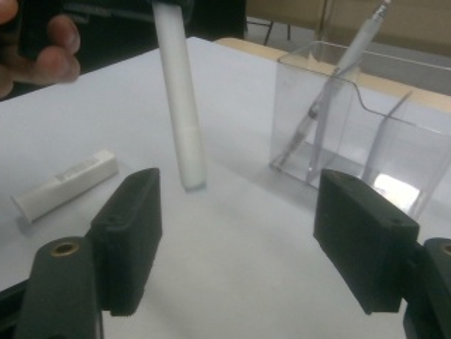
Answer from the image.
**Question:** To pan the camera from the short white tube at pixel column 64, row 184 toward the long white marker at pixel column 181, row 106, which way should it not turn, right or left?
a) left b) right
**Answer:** a

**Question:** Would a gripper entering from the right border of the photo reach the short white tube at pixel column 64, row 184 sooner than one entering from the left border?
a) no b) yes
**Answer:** a

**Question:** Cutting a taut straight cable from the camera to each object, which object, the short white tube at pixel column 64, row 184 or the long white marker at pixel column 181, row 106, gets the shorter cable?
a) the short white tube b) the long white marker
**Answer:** b

